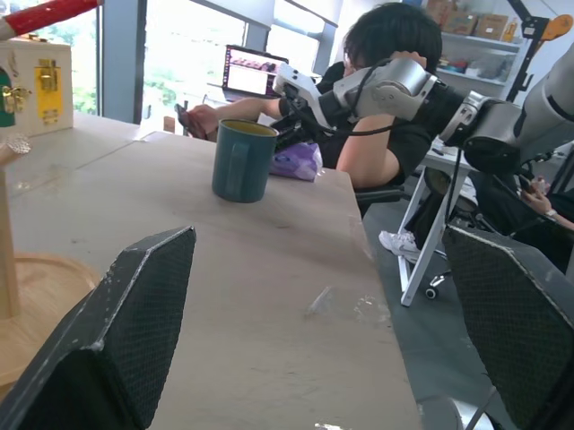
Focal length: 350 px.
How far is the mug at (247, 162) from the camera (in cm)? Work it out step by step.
Physical size ~ 7.0 cm
Edge pixels: (214, 158), (269, 165)
Size in pixels = sqrt((269 - 214)**2 + (165 - 158)**2) = 55 px
Depth = focal length * physical size / size in pixels = 350 * 7.0 / 55 = 44.5 cm
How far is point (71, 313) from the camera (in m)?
0.062
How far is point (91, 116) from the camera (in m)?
0.675
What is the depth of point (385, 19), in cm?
80.3
